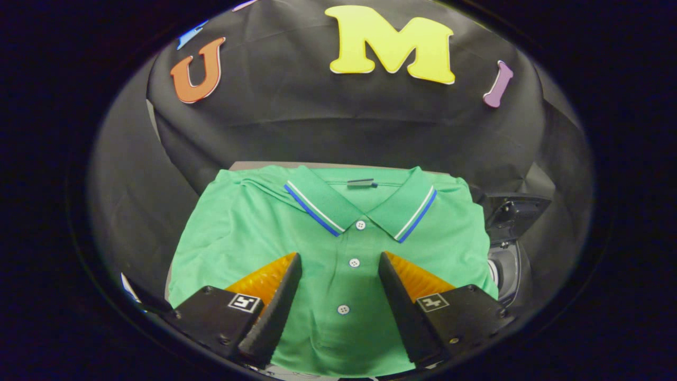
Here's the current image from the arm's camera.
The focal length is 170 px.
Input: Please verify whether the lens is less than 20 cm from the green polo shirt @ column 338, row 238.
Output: yes
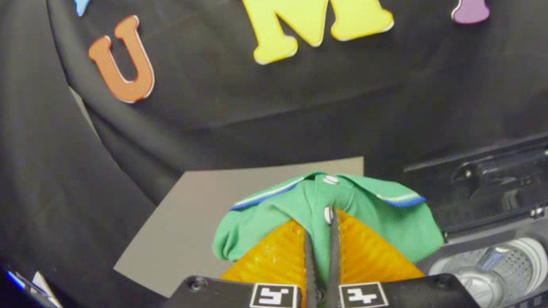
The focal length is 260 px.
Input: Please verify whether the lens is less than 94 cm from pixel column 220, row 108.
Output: yes
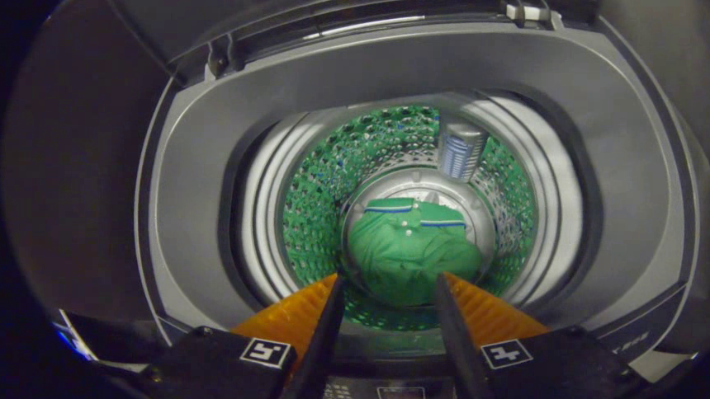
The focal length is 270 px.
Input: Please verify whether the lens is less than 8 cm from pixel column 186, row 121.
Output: no
